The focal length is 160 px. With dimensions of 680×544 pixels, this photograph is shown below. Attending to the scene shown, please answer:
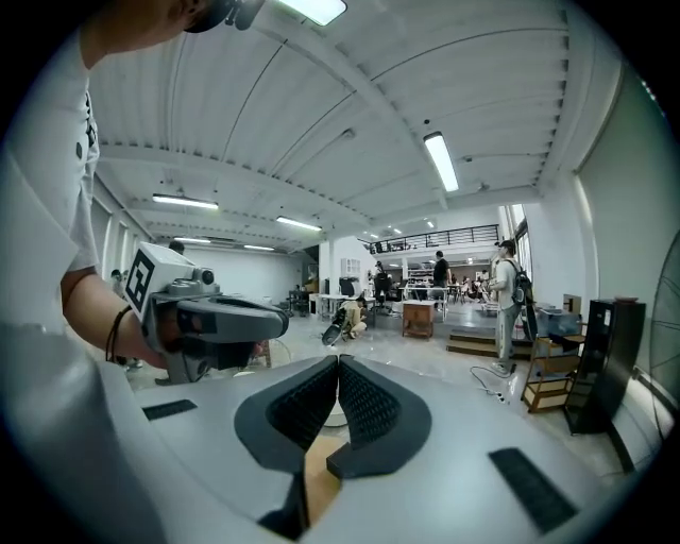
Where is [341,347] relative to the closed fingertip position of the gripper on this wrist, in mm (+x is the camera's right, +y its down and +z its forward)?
(65, 1280, 2723)

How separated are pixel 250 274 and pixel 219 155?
4.663 metres

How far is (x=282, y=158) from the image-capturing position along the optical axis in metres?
1.855

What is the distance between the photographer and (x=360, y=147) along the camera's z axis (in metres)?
1.690

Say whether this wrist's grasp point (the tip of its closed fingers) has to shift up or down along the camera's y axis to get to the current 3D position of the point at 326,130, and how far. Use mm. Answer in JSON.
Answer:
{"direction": "up", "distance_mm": 1697}

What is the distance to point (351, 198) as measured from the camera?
3041 mm

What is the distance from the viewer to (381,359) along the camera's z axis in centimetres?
231.3

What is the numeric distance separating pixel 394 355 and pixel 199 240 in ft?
20.934

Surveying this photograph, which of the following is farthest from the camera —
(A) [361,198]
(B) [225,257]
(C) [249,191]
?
(B) [225,257]

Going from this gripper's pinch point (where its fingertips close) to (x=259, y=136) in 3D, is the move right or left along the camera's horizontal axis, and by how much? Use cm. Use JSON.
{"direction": "left", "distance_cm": 91.6}

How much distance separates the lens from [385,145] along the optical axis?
1.630 meters

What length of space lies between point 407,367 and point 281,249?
5611mm

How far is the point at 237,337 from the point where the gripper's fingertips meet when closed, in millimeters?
83

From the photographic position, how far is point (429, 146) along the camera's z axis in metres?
1.203

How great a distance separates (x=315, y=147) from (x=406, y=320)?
3541mm

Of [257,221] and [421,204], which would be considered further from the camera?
[257,221]

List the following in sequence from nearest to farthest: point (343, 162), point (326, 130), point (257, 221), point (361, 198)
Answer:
point (326, 130) → point (343, 162) → point (361, 198) → point (257, 221)

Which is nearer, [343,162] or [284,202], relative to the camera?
[343,162]

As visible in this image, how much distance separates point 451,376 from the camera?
1.610 m

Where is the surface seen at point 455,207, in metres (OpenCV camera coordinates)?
(2.359, -1.388, 2.669)

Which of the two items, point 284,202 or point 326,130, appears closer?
point 326,130

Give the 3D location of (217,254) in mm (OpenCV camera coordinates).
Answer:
(-4409, -799, 4995)

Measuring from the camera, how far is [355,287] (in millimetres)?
4917

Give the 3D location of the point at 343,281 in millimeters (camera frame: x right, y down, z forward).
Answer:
(165, 150, 5008)

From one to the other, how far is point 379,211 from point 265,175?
2.634 metres

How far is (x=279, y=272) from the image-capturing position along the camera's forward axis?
6129 mm

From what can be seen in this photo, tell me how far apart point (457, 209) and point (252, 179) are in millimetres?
3756
